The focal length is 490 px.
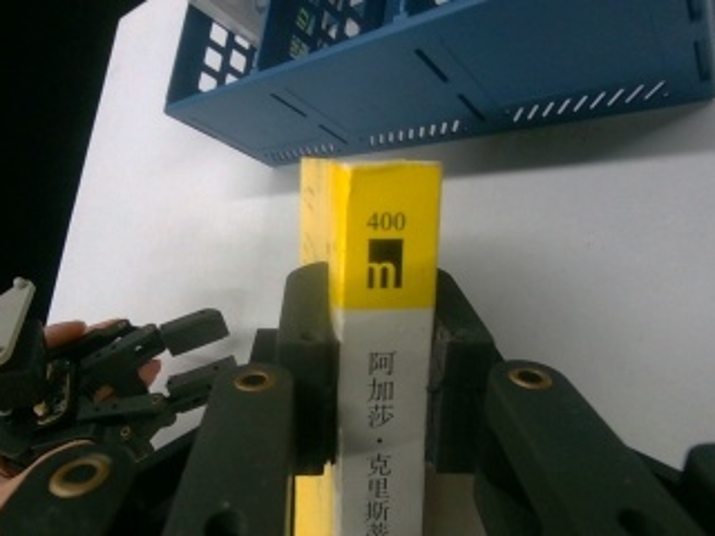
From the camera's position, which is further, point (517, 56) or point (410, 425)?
point (517, 56)

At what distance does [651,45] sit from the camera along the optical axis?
167mm

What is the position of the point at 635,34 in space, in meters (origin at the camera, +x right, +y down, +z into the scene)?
(0.089, -0.075, 0.163)

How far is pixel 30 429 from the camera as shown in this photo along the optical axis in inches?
9.52

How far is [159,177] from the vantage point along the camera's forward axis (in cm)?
44.9

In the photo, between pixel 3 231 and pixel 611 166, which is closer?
pixel 611 166

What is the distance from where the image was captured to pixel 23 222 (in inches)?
44.08

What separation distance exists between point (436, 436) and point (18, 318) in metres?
0.263

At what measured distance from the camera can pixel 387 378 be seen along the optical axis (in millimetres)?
83

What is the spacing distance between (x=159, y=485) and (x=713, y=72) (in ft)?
0.700

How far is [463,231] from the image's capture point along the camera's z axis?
244 mm

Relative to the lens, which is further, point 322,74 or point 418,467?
point 322,74

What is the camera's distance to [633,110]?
0.675ft

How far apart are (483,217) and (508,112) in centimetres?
4.9

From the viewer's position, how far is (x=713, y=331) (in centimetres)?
17.7

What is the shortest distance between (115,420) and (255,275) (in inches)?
5.02

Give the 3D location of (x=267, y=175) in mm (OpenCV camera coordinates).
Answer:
(-66, -67, 348)

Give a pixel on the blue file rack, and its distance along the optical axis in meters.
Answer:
[517, 79], 0.196 meters
